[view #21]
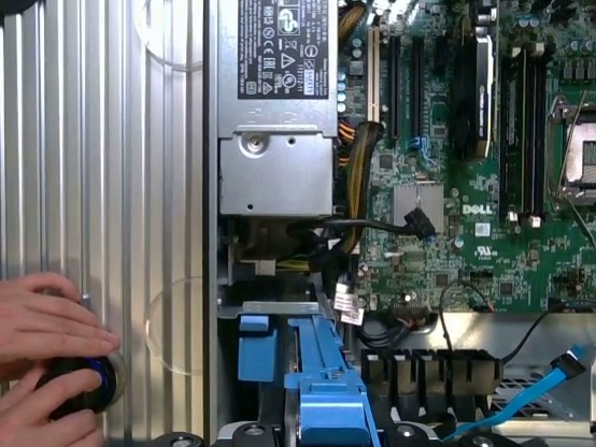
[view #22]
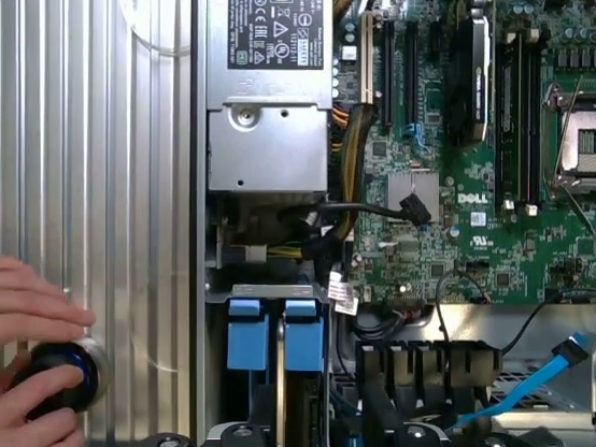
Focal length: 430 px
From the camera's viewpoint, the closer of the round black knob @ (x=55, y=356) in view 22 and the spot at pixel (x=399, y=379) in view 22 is the spot at pixel (x=399, y=379) in view 22.
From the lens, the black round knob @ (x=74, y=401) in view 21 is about 345 millimeters away.
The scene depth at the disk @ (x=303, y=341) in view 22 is 235 millimeters.
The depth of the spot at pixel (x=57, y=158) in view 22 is 396 millimeters.
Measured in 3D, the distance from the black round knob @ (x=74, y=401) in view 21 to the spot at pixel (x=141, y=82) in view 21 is 296 millimeters.
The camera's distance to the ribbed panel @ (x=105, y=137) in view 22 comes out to 398 millimeters.
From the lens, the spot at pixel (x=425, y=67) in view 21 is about 384 millimeters away.
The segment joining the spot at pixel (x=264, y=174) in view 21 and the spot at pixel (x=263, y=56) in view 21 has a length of 65 millimeters.
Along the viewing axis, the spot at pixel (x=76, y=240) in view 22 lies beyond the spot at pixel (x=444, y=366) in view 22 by 92 millimeters.
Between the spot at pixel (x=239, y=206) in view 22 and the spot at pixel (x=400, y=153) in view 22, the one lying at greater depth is the spot at pixel (x=400, y=153) in view 22.
